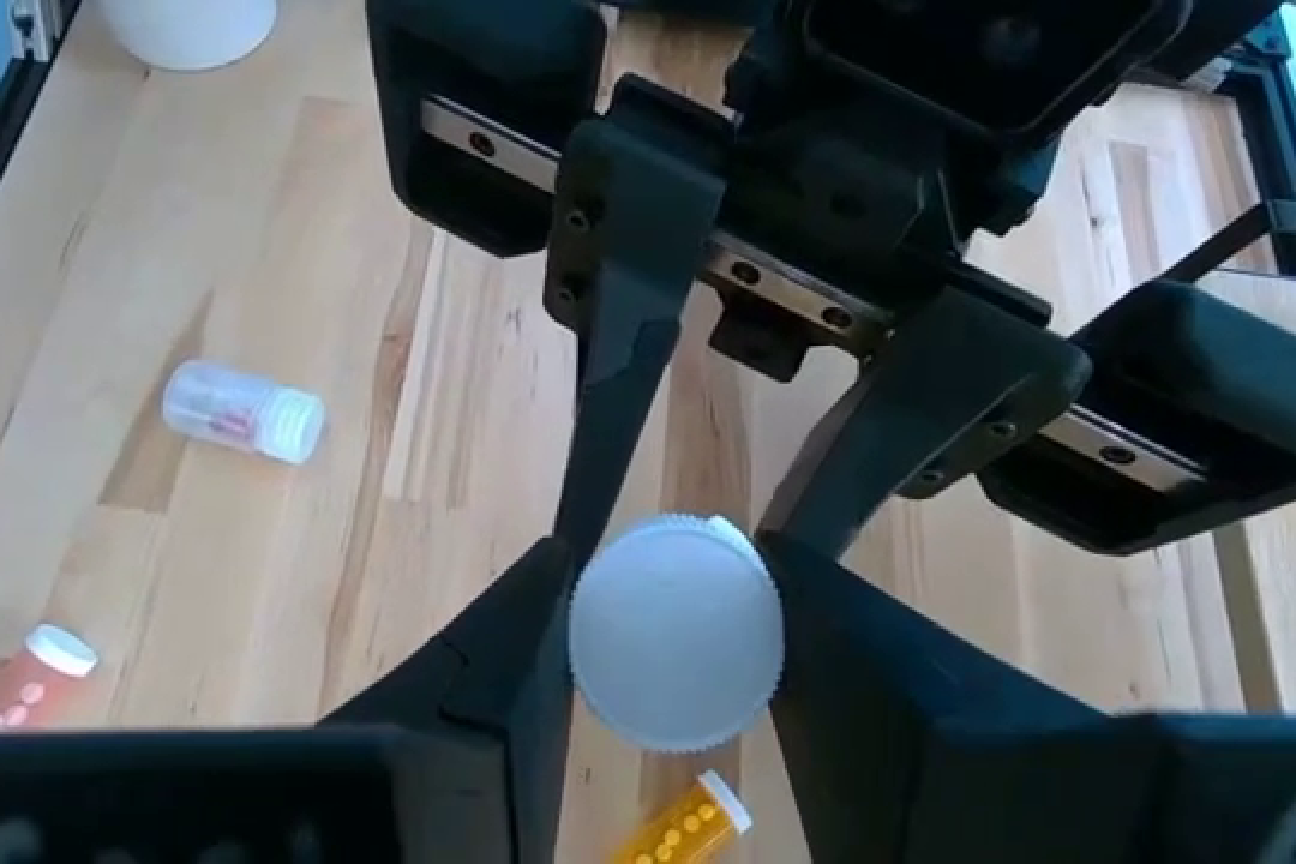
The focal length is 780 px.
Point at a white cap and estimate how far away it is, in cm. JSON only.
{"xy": [673, 603], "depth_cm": 8.8}
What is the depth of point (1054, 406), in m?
0.133
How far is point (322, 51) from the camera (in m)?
0.457
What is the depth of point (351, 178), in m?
0.427
